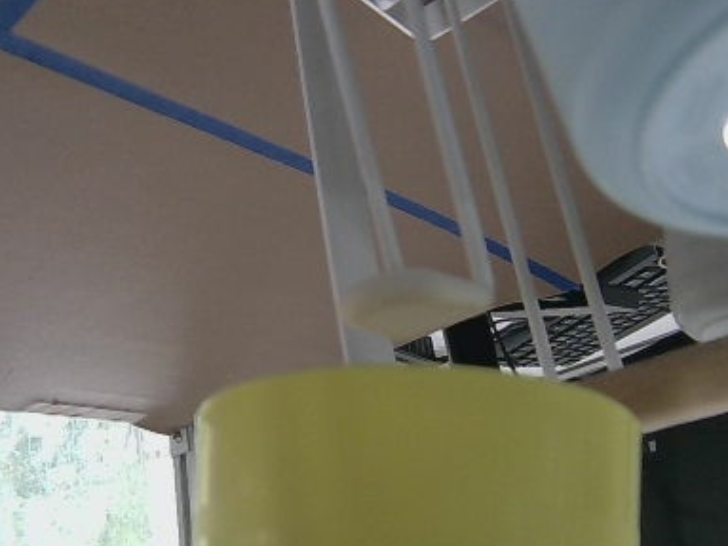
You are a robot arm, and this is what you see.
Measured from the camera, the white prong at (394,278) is 13.7 cm away.
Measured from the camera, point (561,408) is 11.0 cm away.
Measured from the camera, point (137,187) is 40.0 cm away.
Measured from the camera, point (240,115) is 36.1 cm away.
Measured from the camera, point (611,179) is 10.9 cm away.
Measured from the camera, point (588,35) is 9.7 cm away.
